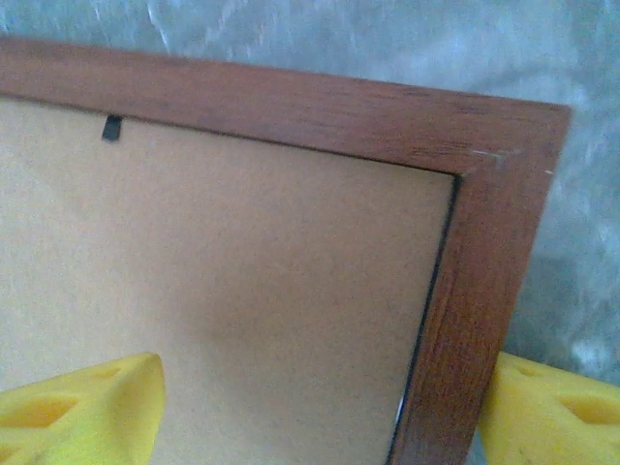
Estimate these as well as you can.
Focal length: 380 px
Depth to the moulding located at x=292, y=108, please. (Unit: mm) Digits only. 86
What's the distance from my viewpoint to the board located at x=214, y=281 (mm)? Digits only. 110
Depth estimate for the surface at x=328, y=47, please. (Unit: mm) Digits only. 91
Okay, the bench located at x=581, y=243 versus the surface at x=312, y=415: which one's closer to the camera? bench located at x=581, y=243
